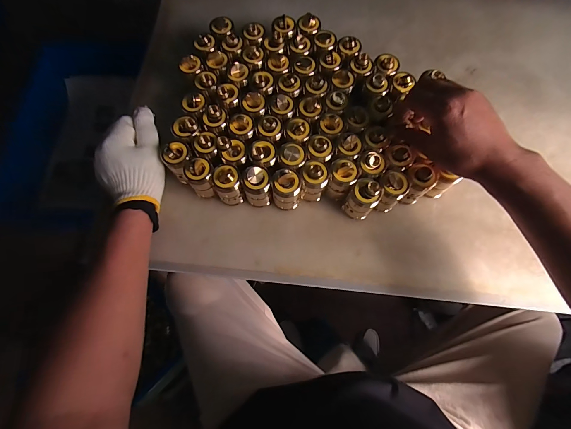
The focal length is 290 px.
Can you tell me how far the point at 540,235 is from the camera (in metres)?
0.294

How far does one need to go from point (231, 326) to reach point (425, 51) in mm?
595

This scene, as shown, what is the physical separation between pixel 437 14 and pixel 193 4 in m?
0.449

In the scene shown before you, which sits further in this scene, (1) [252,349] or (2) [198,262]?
(1) [252,349]

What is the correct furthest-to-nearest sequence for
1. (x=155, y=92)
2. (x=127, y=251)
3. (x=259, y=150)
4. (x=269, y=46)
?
(x=155, y=92), (x=269, y=46), (x=259, y=150), (x=127, y=251)

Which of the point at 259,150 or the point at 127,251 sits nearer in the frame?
the point at 127,251

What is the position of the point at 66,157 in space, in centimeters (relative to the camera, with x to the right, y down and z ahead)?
(-61.2, -15.8, 81.5)

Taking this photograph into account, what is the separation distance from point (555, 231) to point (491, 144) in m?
0.102

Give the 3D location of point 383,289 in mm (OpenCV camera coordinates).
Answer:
(134, 102, 397)

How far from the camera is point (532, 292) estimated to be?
39.5cm

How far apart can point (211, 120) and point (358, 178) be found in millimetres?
218

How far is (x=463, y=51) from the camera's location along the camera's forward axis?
0.507 metres

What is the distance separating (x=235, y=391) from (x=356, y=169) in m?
0.411

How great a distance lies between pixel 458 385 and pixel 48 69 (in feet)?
3.903

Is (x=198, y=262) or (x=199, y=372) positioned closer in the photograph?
(x=198, y=262)

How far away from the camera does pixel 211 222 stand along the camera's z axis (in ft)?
1.381

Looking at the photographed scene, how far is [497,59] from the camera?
506 millimetres

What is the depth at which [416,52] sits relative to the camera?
0.506 meters

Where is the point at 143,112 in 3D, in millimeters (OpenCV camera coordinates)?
(-195, -140, 400)

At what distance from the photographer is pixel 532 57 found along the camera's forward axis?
0.507m

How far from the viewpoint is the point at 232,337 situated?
0.521 m

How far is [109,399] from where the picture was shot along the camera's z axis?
24.4 centimetres

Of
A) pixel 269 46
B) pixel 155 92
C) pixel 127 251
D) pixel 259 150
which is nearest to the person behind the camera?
pixel 127 251
